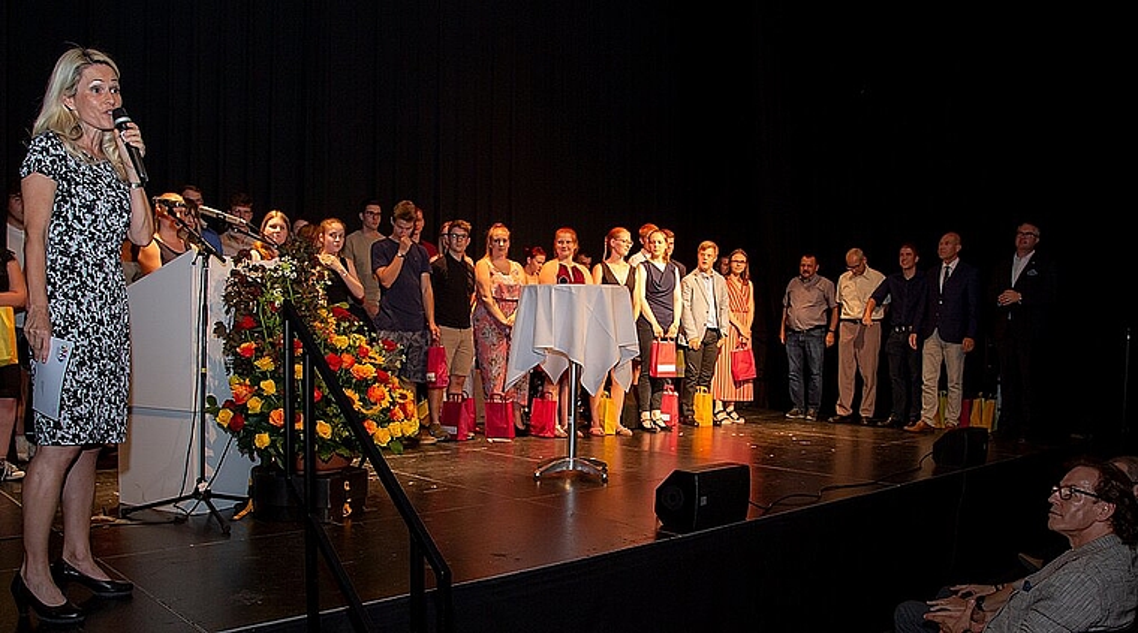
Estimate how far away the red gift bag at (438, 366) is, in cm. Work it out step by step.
Edge pixels: (437, 344), (437, 388)
Actual span across the line of sight ~ 29.5 cm
Span in the image = 388 - 344 = 44 px
Focal length ~ 990 px
Distance = focal length * actual span / span in the image = 990 * 29.5 / 44 = 663.8 cm
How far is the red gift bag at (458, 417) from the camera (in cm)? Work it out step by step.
Edge pixels: (458, 394), (458, 441)
Actual span across the line of sight ~ 32.3 cm
Span in the image = 441 - 394 = 47 px
Distance = focal length * actual span / span in the image = 990 * 32.3 / 47 = 680.4 cm
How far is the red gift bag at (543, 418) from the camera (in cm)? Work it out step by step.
Edge pixels: (544, 393), (542, 437)
Actual span across the line of sight ~ 32.1 cm
Span in the image = sqrt((544 - 542)**2 + (437 - 393)**2) = 44 px
Distance = focal length * actual span / span in the image = 990 * 32.1 / 44 = 722.2 cm
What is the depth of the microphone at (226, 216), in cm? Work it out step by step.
Edge pixels: (197, 207), (248, 224)
Actual span across the line of sight ~ 20.8 cm
Span in the image = sqrt((248 - 197)**2 + (224 - 207)**2) = 54 px
Distance = focal length * actual span / span in the image = 990 * 20.8 / 54 = 381.3 cm
